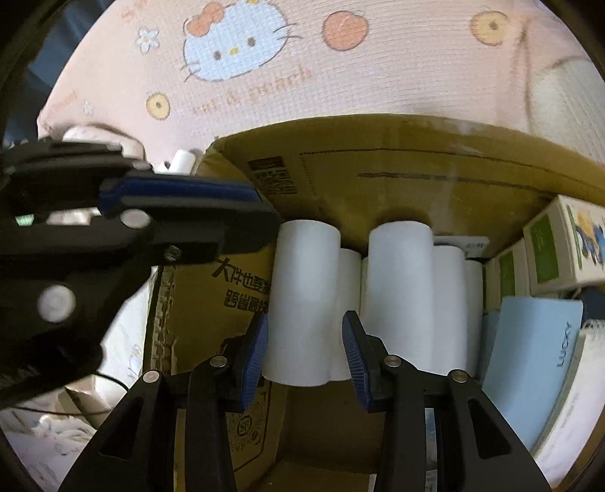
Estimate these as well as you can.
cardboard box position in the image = (378, 151)
